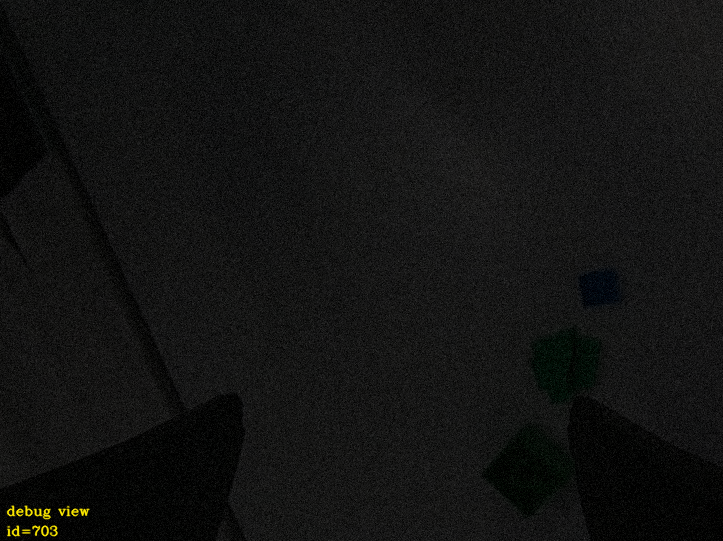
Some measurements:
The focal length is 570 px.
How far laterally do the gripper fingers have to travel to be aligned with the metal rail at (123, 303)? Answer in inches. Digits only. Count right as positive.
-8.7

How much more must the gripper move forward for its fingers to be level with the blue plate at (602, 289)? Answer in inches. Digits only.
4.0

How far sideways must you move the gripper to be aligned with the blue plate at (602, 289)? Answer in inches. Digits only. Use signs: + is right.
3.4

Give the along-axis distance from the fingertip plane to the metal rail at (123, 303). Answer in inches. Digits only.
8.3

